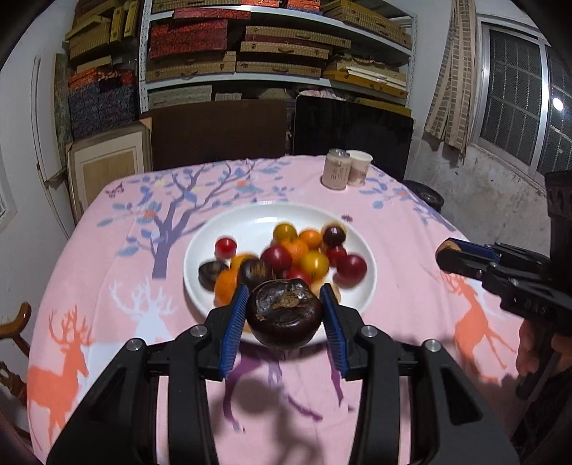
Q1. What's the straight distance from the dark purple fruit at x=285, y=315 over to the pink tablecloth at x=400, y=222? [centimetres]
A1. approx. 42.4 cm

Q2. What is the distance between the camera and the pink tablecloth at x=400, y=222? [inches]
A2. approx. 17.0 in

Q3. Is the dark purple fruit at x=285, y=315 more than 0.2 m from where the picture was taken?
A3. nope

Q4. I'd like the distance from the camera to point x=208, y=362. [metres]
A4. approx. 0.065 m

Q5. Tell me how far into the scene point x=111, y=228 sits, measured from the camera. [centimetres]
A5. approx. 33.8 cm

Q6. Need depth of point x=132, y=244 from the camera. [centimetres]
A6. approx. 31.6 cm

